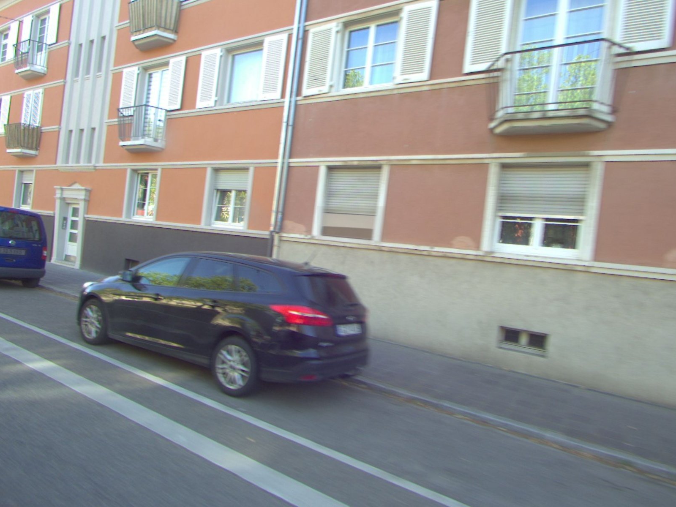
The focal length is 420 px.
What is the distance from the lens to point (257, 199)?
10.4 metres

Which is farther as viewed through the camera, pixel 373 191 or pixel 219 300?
pixel 373 191

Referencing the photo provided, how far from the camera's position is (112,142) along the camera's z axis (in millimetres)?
14016

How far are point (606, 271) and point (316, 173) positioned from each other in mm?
5956

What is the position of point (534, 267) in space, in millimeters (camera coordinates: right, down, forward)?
(3283, 222, 6896)

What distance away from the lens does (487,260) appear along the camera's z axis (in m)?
7.29

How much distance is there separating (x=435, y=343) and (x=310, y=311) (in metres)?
4.11

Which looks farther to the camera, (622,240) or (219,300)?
(622,240)

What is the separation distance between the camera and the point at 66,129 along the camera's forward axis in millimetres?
15679

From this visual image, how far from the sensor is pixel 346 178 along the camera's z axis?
926 centimetres

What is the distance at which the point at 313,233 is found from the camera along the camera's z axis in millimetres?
9401

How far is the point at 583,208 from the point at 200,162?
927 centimetres

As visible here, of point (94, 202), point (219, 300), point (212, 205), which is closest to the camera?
point (219, 300)

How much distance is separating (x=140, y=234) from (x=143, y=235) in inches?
5.6

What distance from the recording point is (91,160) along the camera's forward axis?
1476 cm

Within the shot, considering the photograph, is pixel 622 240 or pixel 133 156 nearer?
pixel 622 240

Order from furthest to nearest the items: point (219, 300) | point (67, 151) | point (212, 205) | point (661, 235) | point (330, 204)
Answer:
point (67, 151)
point (212, 205)
point (330, 204)
point (661, 235)
point (219, 300)

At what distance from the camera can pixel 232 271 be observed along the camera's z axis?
486cm

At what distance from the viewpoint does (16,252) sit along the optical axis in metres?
9.56

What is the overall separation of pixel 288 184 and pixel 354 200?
176 centimetres

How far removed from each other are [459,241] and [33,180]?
17.3 m

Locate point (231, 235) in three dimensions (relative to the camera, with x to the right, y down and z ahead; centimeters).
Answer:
(-272, -42, 1073)

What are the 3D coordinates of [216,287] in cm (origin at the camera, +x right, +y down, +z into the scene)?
(-145, 39, 499)
